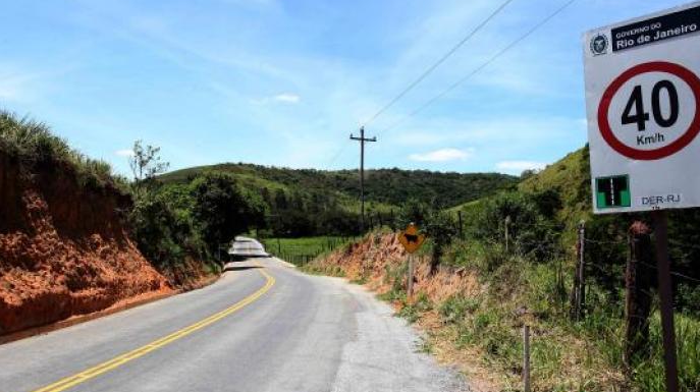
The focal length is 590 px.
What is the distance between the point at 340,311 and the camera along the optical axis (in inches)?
753

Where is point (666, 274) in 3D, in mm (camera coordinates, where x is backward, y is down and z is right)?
(-3877, 522, 2108)

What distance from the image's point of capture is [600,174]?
4117mm

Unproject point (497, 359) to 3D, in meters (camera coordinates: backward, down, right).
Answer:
(-9.70, 2.73, 2.45)

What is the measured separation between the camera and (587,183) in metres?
51.2

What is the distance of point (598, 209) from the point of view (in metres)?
4.15

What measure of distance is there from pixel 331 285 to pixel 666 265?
29697 millimetres

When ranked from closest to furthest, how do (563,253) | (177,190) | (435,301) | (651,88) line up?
(651,88) → (563,253) → (435,301) → (177,190)

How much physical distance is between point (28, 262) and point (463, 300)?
38.0 ft

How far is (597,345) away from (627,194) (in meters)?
4.48

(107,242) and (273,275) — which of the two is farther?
(273,275)

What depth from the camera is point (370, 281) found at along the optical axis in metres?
35.6

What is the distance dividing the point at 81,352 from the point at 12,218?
699 centimetres

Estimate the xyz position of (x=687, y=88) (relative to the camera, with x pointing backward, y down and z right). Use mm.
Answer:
(-3771, -696, 2174)

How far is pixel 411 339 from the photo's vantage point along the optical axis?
1321 centimetres

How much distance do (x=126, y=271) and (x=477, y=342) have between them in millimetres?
15595

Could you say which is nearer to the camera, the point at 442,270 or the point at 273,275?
the point at 442,270

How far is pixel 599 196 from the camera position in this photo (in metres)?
4.12

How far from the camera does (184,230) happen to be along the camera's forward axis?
1519 inches

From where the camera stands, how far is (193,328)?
14330 millimetres

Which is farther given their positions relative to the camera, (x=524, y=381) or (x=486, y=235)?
(x=486, y=235)

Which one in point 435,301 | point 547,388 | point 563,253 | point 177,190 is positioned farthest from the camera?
point 177,190

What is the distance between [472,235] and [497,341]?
549 inches
